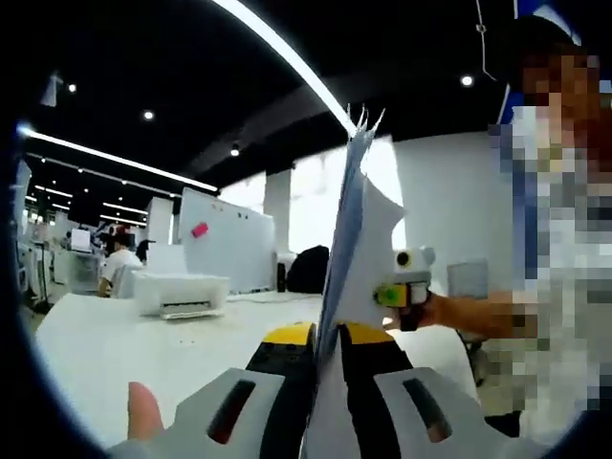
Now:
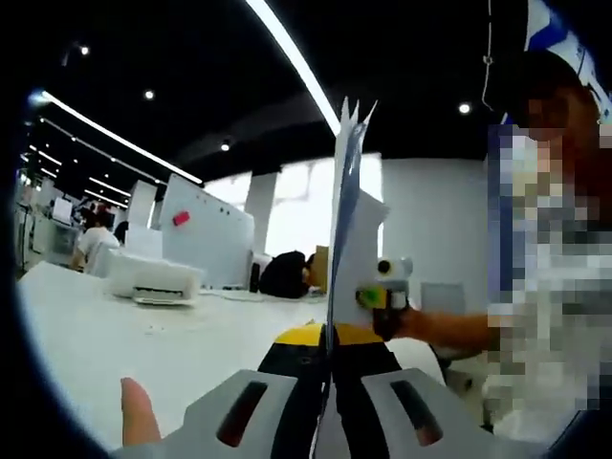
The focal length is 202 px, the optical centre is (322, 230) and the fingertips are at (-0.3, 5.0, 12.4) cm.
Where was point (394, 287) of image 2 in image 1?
[415, 279]
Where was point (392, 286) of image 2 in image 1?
[413, 278]
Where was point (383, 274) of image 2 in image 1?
[403, 267]
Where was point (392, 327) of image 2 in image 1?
[415, 319]
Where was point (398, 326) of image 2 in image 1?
[422, 316]
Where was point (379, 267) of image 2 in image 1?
[397, 259]
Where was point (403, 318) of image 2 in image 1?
[427, 308]
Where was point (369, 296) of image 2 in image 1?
[387, 296]
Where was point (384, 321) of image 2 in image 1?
[407, 315]
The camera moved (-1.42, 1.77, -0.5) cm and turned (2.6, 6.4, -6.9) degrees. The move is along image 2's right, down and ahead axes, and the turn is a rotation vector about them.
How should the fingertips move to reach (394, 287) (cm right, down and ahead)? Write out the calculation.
Same point in image 1: (415, 279)
Lens distortion: too large to triangulate
Estimated depth ~ 30.6 cm
Right of the camera ~ 11.7 cm
Down from the camera ~ 9.2 cm
From the fingertips = (right, down, depth) - fingertips = (11.7, 9.2, 30.6) - (-0.3, 5.0, 12.4) = (12.0, 4.2, 18.2) cm
Between the fingers? no
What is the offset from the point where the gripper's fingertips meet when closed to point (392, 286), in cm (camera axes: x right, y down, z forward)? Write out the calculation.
Same point in image 1: (413, 278)
Lens distortion: too large to triangulate
Estimated depth ~ 30.7 cm
Right of the camera ~ 11.4 cm
Down from the camera ~ 9.1 cm
From the fingertips = (right, down, depth) - fingertips = (11.4, 9.1, 30.7) - (-0.3, 5.0, 12.4) = (11.7, 4.1, 18.3) cm
Between the fingers? no
